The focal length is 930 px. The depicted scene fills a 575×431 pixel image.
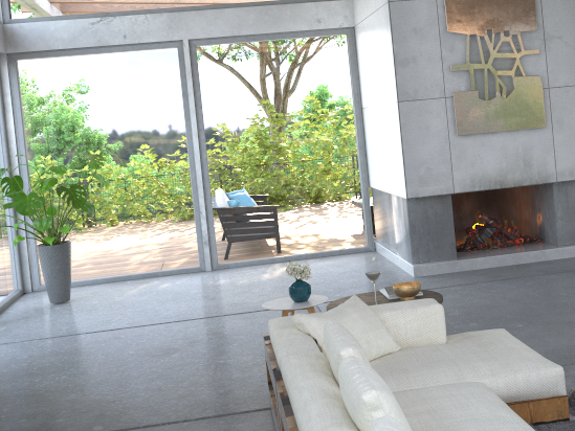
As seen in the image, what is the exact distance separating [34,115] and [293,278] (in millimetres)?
3540

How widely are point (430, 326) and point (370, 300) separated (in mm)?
732

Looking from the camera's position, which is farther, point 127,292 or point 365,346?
point 127,292

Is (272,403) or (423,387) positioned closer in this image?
(423,387)

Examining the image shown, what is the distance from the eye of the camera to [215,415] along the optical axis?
5.35 m

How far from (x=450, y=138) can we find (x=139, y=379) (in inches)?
160

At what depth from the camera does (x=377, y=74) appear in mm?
9724

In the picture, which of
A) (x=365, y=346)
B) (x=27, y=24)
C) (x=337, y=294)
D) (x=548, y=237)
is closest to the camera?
(x=365, y=346)

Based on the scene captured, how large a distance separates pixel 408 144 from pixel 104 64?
386cm

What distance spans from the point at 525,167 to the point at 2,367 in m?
5.05

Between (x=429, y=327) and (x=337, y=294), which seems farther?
(x=337, y=294)

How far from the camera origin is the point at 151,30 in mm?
10645

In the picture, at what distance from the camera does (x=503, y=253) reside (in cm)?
915

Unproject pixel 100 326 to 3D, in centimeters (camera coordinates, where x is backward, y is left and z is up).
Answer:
(-831, 161, -96)

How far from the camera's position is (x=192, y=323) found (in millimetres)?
7988

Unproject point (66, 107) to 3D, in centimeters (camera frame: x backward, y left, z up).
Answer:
(-1070, 248, 123)

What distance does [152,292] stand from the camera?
388 inches

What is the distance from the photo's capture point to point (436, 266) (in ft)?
29.6

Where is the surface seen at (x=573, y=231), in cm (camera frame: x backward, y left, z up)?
(-924, -290, -17)

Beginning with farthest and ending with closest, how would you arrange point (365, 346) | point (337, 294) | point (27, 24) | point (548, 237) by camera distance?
point (27, 24), point (548, 237), point (337, 294), point (365, 346)

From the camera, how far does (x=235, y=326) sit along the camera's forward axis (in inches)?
302

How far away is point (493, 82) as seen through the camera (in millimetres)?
8878

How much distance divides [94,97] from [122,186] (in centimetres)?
106
